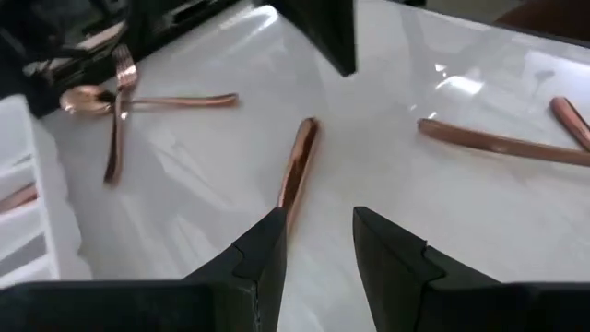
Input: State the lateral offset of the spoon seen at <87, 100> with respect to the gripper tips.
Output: 23.4 centimetres left.
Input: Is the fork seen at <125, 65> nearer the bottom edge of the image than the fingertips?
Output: No.
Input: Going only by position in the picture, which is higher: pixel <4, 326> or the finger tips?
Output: The finger tips.
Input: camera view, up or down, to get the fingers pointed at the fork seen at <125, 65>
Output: Up.
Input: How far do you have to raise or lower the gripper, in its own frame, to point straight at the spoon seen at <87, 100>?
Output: 1.7 centimetres up.
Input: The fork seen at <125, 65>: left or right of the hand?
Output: Left.
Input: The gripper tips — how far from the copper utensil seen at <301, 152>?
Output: 10.8 centimetres.
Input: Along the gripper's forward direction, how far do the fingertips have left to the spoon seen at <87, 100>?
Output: 22.2 centimetres.
